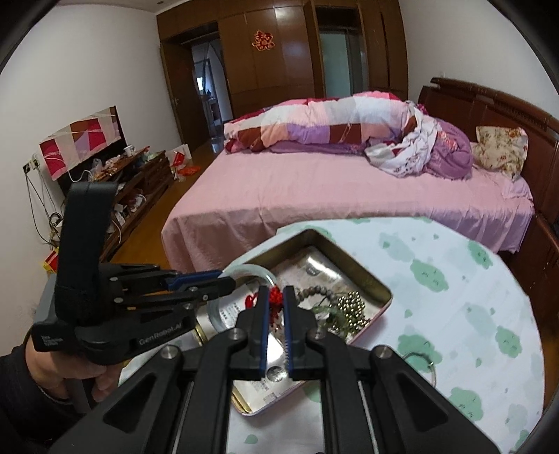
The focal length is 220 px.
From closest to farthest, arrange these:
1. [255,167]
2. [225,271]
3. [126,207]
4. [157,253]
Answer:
1. [225,271]
2. [255,167]
3. [157,253]
4. [126,207]

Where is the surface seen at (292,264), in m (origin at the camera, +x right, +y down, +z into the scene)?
(0.028, 0.036, 0.299)

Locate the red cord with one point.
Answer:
[275,298]

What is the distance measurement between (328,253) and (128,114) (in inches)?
104.06

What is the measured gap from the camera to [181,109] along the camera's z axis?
2.696m

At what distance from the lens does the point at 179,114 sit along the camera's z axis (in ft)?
8.780

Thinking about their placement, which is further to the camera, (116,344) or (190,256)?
(190,256)

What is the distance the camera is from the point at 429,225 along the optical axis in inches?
12.30

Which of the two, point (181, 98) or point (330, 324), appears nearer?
point (330, 324)

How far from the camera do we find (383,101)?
0.760 m

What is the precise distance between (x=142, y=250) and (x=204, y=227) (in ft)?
2.975

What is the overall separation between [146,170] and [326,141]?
65.07 inches

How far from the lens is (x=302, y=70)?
7.287 ft

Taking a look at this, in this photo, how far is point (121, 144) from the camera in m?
1.570

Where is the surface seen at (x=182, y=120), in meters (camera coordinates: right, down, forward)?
(-1.410, -1.843, 2.768)

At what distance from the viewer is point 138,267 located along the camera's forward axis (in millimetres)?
176

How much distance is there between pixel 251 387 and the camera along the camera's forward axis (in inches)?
7.21

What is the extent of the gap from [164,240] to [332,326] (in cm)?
77.7
